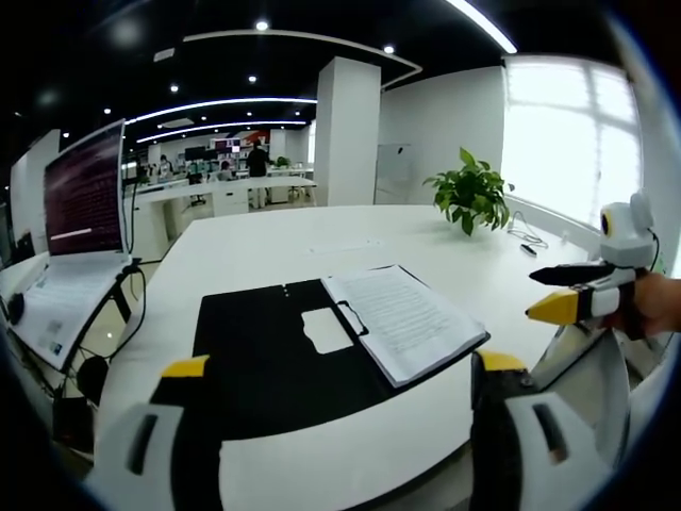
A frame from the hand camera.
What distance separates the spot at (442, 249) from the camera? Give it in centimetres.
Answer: 72.8 centimetres.
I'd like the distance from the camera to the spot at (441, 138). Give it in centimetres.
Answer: Around 264.0 centimetres.
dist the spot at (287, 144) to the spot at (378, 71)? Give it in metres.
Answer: Around 4.643 metres, point to point.
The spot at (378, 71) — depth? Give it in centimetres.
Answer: The depth is 241.6 centimetres.
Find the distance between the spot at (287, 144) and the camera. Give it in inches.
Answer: Maybe 250.8 inches.
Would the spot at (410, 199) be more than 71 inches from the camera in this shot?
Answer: yes
